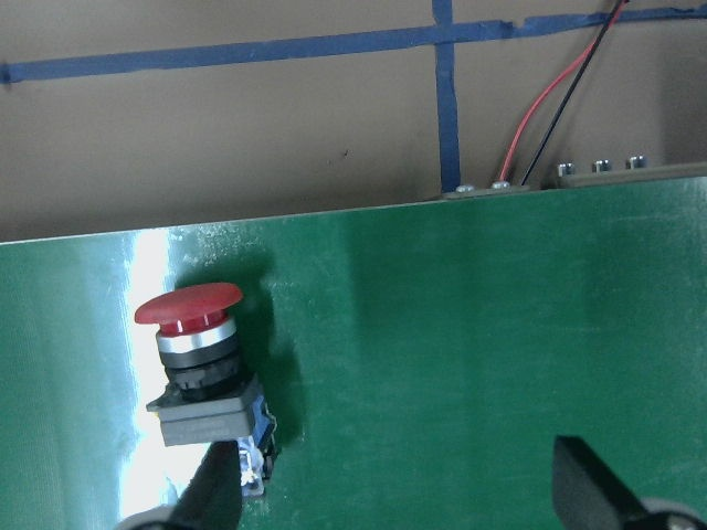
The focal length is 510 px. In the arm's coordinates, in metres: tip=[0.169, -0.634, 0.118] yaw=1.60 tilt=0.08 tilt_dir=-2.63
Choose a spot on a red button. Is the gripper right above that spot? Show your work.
Red button: at (190, 309)
Going straight down, the gripper lands at: (390, 404)
Offset right in the picture ~ -0.074 m
Offset up in the picture ~ 0.042 m
Picture right, in the arm's axes = (cos(yaw), sin(yaw)) = (cos(1.60), sin(1.60)) = (-0.029, 1.000)
Picture up, in the arm's axes = (-sin(yaw), cos(yaw)) = (-1.000, -0.029)
Move = offset right * picture right + offset up * picture up = -0.074 * (-0.029, 1.000) + 0.042 * (-1.000, -0.029) = (-0.040, -0.075) m
Goal = tip + move = (0.169, -0.634) + (-0.040, -0.075) = (0.129, -0.709) m
Length of the move = sqrt((-0.040)**2 + (-0.075)**2) = 0.085 m
Lined up (within 0.02 m)? 0.085 >= 0.02, so no
